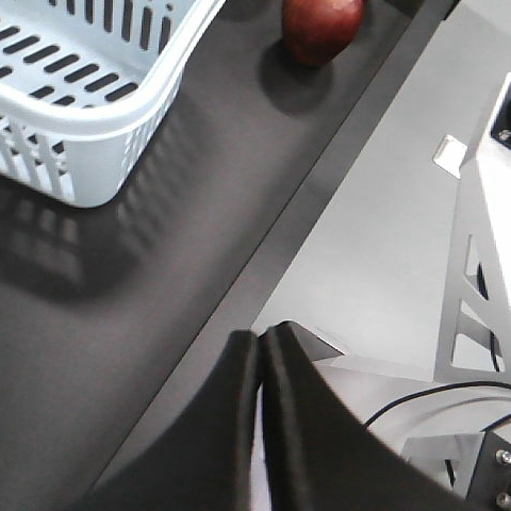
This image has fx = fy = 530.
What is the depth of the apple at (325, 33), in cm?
48.6
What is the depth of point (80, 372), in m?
0.351
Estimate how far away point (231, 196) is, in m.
0.440
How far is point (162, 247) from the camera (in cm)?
40.4
